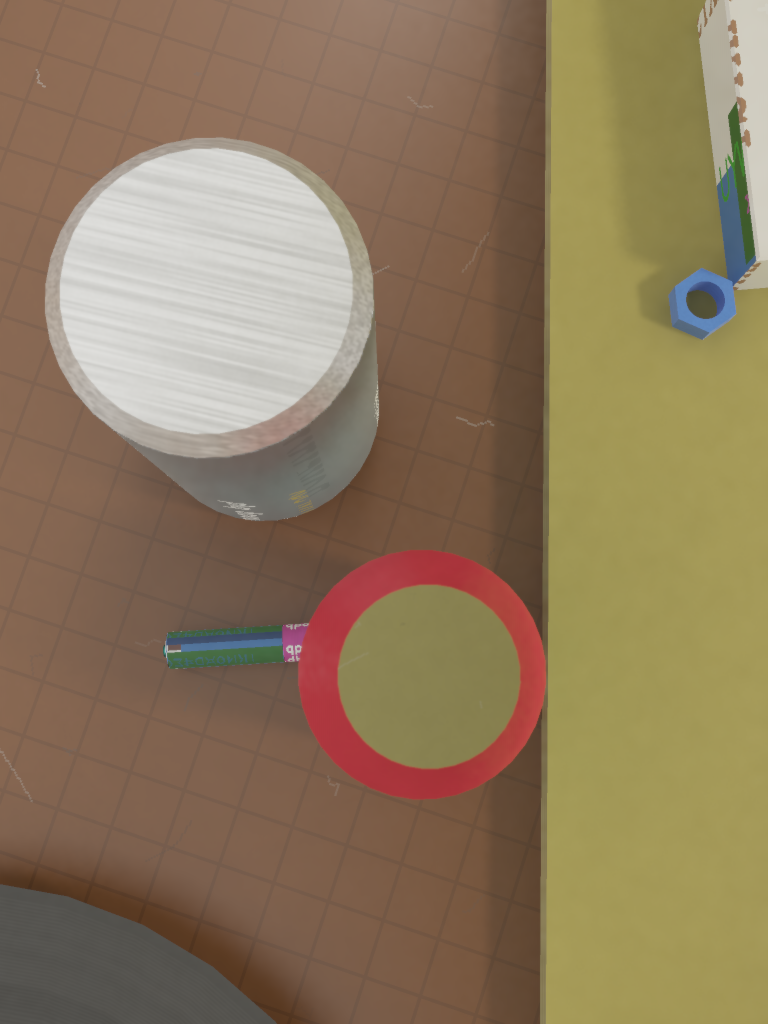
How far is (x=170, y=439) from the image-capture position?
248 millimetres

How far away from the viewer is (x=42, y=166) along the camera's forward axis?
38.1 cm

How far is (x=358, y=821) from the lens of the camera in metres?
0.358

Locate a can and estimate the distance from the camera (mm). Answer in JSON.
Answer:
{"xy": [222, 323], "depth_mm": 250}

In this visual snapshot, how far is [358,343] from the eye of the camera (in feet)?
0.826

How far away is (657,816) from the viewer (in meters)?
0.344

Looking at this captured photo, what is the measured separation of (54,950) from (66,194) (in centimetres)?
21.6

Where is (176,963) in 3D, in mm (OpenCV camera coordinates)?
(-54, 118, 332)

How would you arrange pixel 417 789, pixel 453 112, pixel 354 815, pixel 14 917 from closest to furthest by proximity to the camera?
pixel 417 789 < pixel 14 917 < pixel 354 815 < pixel 453 112

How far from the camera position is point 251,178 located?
25.3cm

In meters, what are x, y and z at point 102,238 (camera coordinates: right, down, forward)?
(-0.056, -0.054, 0.252)

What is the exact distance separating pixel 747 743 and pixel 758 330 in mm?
116

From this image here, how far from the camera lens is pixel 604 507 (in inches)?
13.93

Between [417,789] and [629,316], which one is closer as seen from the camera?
[417,789]

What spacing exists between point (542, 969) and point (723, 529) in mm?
131

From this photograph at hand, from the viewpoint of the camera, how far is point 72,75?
384mm

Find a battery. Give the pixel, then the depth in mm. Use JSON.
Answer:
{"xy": [234, 646], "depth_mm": 353}

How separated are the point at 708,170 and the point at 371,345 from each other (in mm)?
150

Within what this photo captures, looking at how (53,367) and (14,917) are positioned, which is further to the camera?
(53,367)
